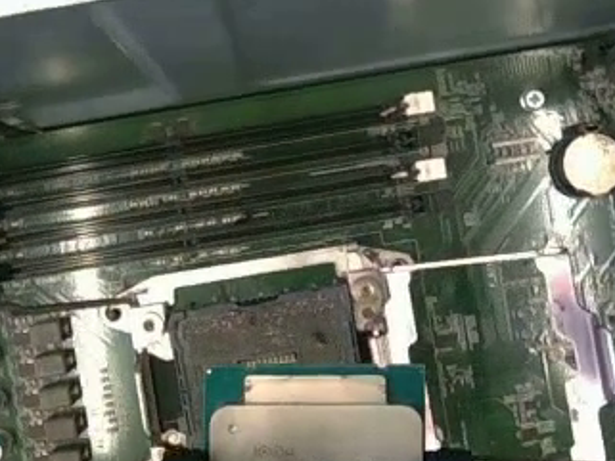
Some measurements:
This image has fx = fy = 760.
Of the surface at <8, 289> and the surface at <560, 301>, nearest the camera position is the surface at <560, 301>.
In this image, the depth of the surface at <420, 259> is roughly 25 cm.
A straight line from the surface at <472, 182> to the surface at <8, 289> would be 16 cm long.
As the crow flies, the surface at <420, 259> to the surface at <560, 301> is 5 cm.
A string stretched from the surface at <94, 115> to the surface at <495, 379> would measure 16 cm.
